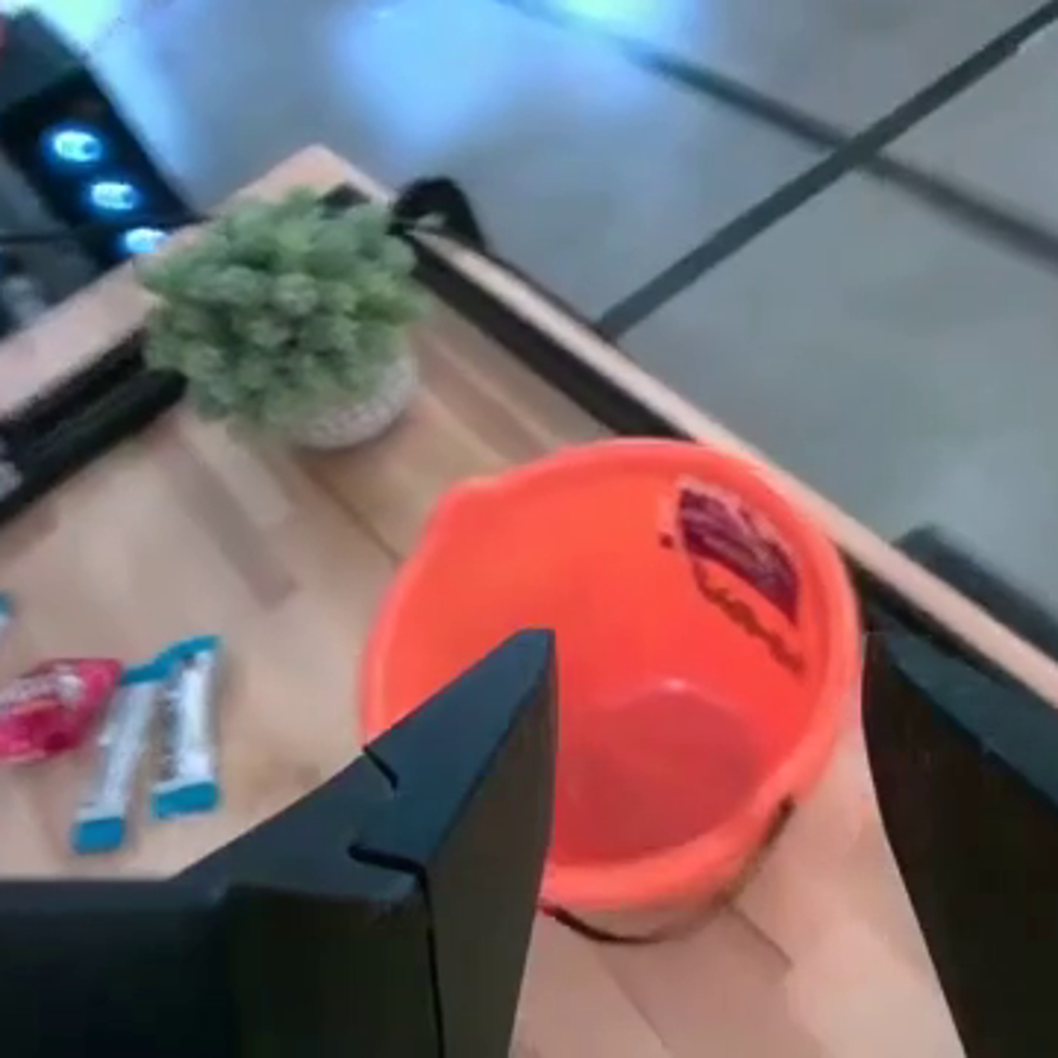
> If the red crinkly packet at pixel 39,721 drifted to the right in the image, would it gain clearance from the plant at pixel 286,292?
No.
> If the arm on the image's left takes whichever of the two is further left, which does it take, the plant at pixel 286,292 or the red crinkly packet at pixel 39,721?
The red crinkly packet.
> If paint floods the photo upward from the bottom, does the plant at pixel 286,292 stay clear of it longer than the red crinkly packet at pixel 39,721?
Yes.
> To describe the red crinkly packet at pixel 39,721 compared to the plant at pixel 286,292 in real life, which word is accurate, smaller or bigger?
Smaller.
